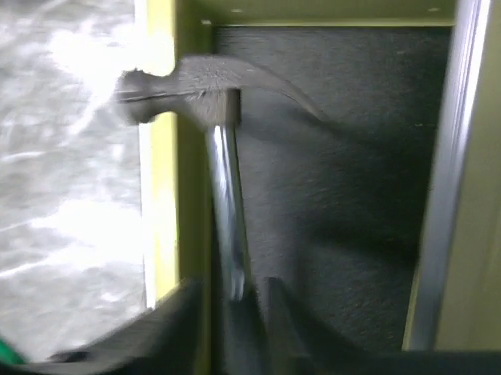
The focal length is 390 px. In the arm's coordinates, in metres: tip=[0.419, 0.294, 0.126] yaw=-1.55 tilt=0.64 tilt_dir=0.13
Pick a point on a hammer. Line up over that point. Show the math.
Hammer: at (202, 89)
Spot straight below the gripper: (232, 286)
Offset right in the picture ≈ -0.010 m
Offset up in the picture ≈ 0.070 m
Picture right, in the arm's axes = (cos(yaw), sin(yaw)) = (cos(-1.55), sin(-1.55)) = (0.021, -1.000)
Picture up, in the arm's axes = (-sin(yaw), cos(yaw)) = (1.000, 0.021)
Move = offset right × picture right + offset up × picture up = -0.010 × (0.021, -1.000) + 0.070 × (1.000, 0.021) = (0.070, 0.011) m
Target = tip + move = (0.419, 0.294) + (0.070, 0.011) = (0.489, 0.305) m
Length of the move = √(0.070² + 0.011²) = 0.071 m
Lined up before moving (within 0.02 m)? 0.071 ≥ 0.02, so no
